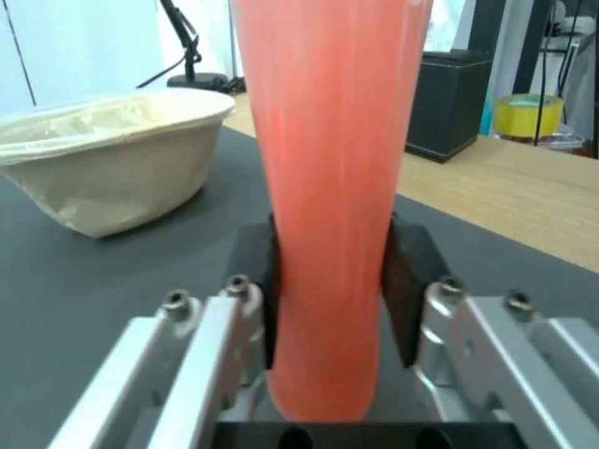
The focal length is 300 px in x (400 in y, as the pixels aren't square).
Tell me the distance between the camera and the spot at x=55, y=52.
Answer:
90.2 cm
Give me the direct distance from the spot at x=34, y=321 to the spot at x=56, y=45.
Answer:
98.5 cm
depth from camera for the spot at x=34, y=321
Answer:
21.2 cm
